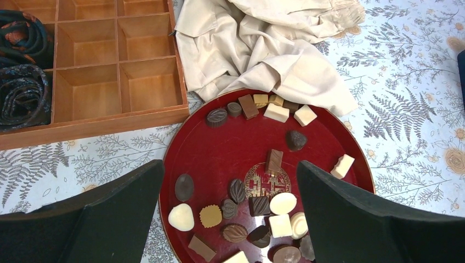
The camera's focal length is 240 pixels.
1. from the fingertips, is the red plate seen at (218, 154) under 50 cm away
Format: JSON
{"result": true}
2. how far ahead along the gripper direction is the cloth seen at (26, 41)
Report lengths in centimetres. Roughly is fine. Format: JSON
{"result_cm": 21}
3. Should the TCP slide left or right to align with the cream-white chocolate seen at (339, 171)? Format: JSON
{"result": "right"}
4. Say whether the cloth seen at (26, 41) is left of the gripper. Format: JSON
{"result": true}
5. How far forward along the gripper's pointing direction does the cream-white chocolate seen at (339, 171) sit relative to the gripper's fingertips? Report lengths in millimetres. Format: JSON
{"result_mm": 96}
